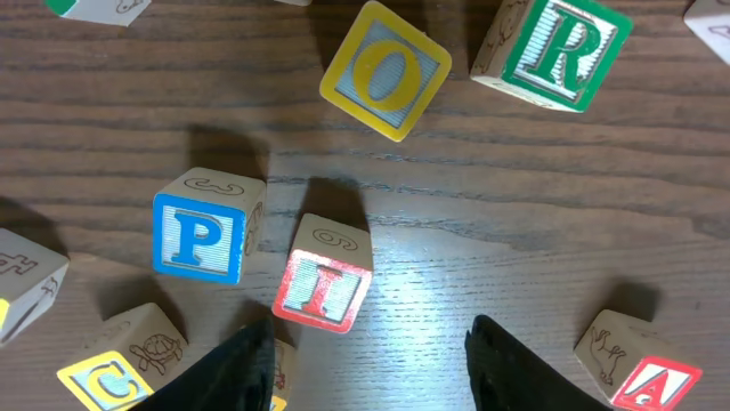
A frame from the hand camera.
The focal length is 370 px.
Operator: As seen from the camera, a string stretched from the blue block at <199, 233> to the gripper would run in which direction, left or right?
Robot: right
Operator: If the picture loses rows of pixels from its top, does the blue block at <199, 233> outlast the cube at <389, 69>?
Robot: yes
Operator: Going from the top of the image toward the bottom, which do you get to later: the blue block at <199, 233> or the cube at <389, 69>?
Robot: the blue block
Operator: For an observer opposite the camera and looking at it, does the cube at <389, 69> appear to the left of the yellow block at <103, 380>?
Robot: yes
Operator: To keep the blue block at <199, 233> in the shot while discarding one half, right or left, which half goes?
Robot: right
Operator: If the yellow block at <103, 380> is dragged toward the cube at <389, 69>, which side of the yellow block at <103, 380> leads, right or left?
Robot: right
